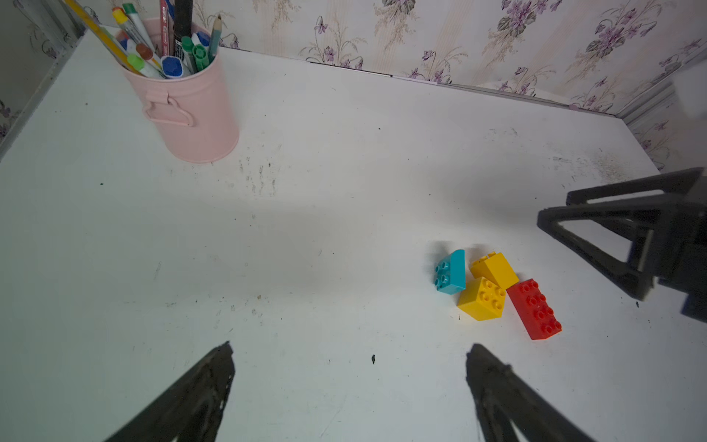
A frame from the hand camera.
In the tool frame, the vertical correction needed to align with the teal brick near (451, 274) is 104 millimeters down.
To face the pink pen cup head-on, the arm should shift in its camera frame up.
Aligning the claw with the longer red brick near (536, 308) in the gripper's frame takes 238 millimeters to the right and 151 millimeters down.
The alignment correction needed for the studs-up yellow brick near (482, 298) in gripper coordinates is 151 millimeters to the right and 116 millimeters down.
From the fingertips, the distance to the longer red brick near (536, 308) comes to 329 millimeters.
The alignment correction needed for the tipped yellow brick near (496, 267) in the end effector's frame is 186 millimeters to the right and 107 millimeters down.
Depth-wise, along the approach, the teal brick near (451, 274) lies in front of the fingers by 176 millimeters.
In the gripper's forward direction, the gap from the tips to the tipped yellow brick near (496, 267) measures 191 millimeters.
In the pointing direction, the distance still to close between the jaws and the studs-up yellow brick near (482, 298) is 150 millimeters.
